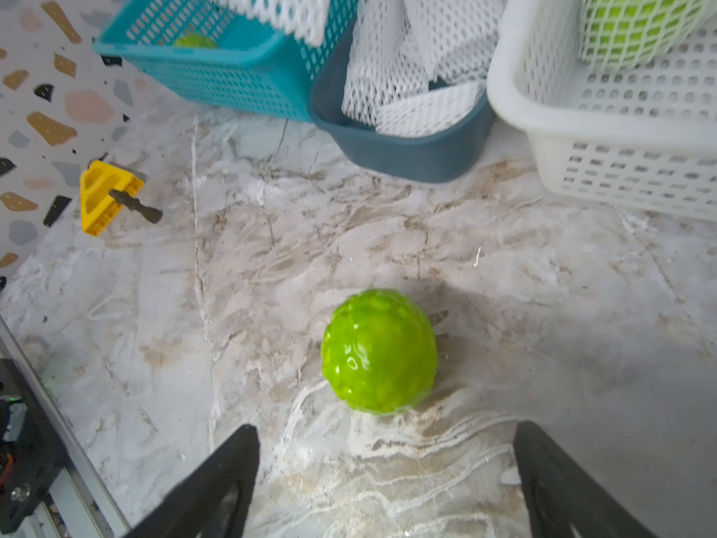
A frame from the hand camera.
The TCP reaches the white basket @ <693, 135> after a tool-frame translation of 4.7 inches to the right, 3.1 inches up and 2.6 inches forward.
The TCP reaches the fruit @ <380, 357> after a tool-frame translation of 0.2 inches to the left, 1.1 inches down and 2.6 inches forward.
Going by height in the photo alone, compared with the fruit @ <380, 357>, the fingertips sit lower.
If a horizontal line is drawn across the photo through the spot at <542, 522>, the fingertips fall above it.
